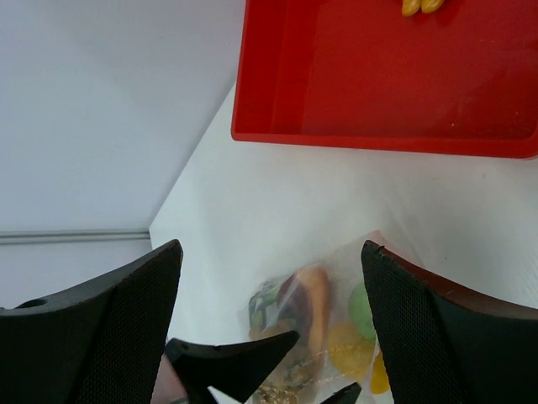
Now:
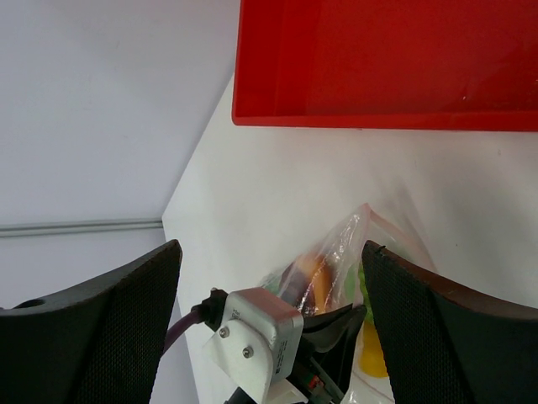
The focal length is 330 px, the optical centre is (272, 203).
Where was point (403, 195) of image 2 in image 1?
[396, 213]
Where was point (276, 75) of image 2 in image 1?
[274, 94]
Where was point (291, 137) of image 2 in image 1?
[287, 154]
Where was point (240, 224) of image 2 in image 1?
[233, 236]
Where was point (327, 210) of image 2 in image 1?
[322, 225]
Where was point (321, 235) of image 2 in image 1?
[315, 249]
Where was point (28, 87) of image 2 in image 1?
[26, 94]
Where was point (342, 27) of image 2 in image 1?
[340, 54]
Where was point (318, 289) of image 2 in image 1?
[317, 302]
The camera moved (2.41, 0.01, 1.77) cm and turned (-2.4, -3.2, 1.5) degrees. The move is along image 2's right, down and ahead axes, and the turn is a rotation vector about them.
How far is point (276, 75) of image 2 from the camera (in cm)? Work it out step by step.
Same point in image 1: (274, 94)
Lens distortion: small
Corrected for the turn = (274, 94) rotated by (2.4, 3.2, -1.5) degrees = (290, 78)
Parallax in x = 290 - 276 = 14 px
Pixels from centre = 290 - 272 = 18 px
Depth = (focal length * move right - pixels from centre * move ahead) / parallax = (330 * 2.41 - 18 * 1.77) / 14 = (795.3 - 31.86) / 14 = 763.44 / 14 = 54.5 cm
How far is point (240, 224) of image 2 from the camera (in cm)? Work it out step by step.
Same point in image 1: (233, 236)
Lens distortion: small
Corrected for the turn = (233, 236) rotated by (2.4, 3.2, -1.5) degrees = (252, 223)
Parallax in x = 252 - 240 = 12 px
Pixels from centre = 252 - 272 = -20 px
Depth = (focal length * move right - pixels from centre * move ahead) / parallax = (330 * 2.41 - (-20) * 1.77) / 12 = (795.3 - (-35.4)) / 12 = 830.7 / 12 = 69.2 cm
